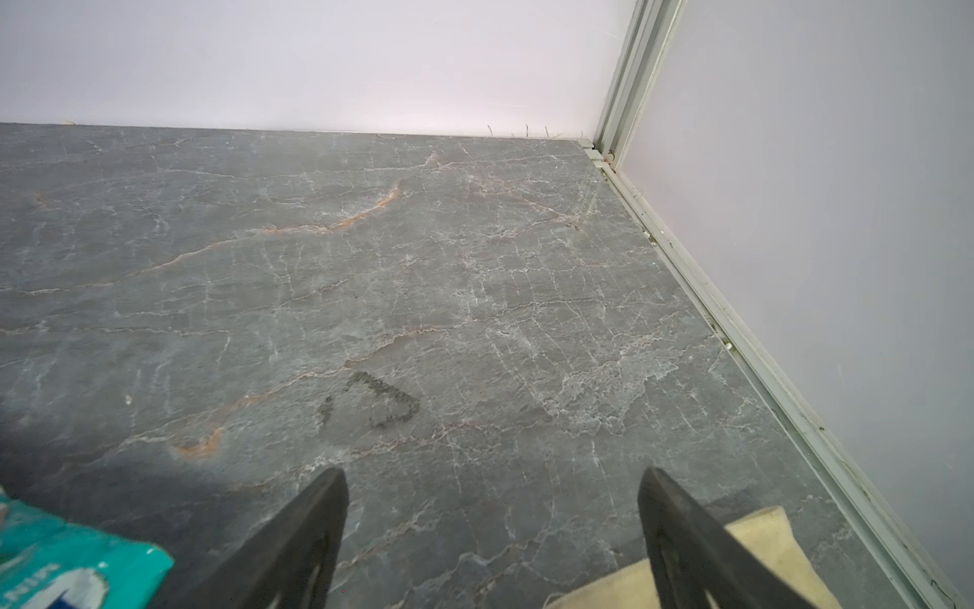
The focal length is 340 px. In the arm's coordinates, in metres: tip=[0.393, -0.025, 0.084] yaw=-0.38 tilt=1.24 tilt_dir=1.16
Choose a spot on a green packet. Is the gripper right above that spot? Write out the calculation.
Green packet: at (113, 563)
Where the gripper would land: (474, 544)
Error right in the image: about -0.111 m
Error up in the image: about -0.012 m
Image right, in the arm's axes = (cos(yaw), sin(yaw)) = (cos(-0.38), sin(-0.38)) = (0.929, -0.371)
Image up, in the arm's axes = (-sin(yaw), cos(yaw)) = (0.371, 0.929)
Move = error right * image right + error up * image up = -0.111 * (0.929, -0.371) + (-0.012) * (0.371, 0.929) = (-0.108, 0.030) m
Target = tip + move = (0.393, -0.025) + (-0.108, 0.030) = (0.285, 0.005) m
Length of the move = sqrt((-0.108)^2 + 0.030^2) = 0.112 m
Lined up (within 0.02 m)? 0.112 >= 0.02, so no
